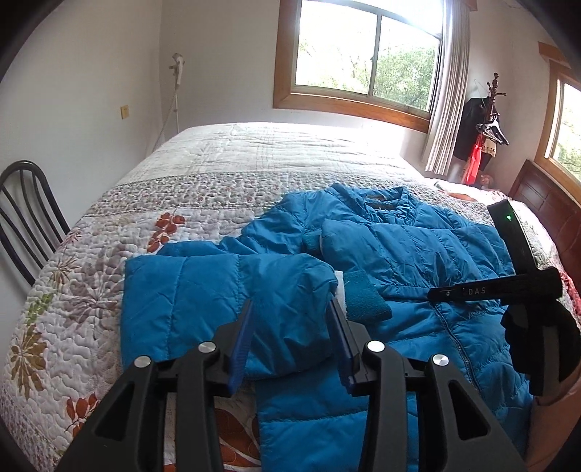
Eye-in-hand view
Find a bed. Give the pixel, then the depth in mm.

column 225, row 171, 531 mm

i need the depth for the spot at column 268, row 328
In mm, please. Tell me briefly.

Maybe 177 mm.

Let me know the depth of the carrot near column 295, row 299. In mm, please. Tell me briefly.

I don't see any carrot in this image.

I need to know which of the spot at column 146, row 81 and the spot at column 403, row 136 is farther from the camera. Tell me briefly.

Probably the spot at column 403, row 136.

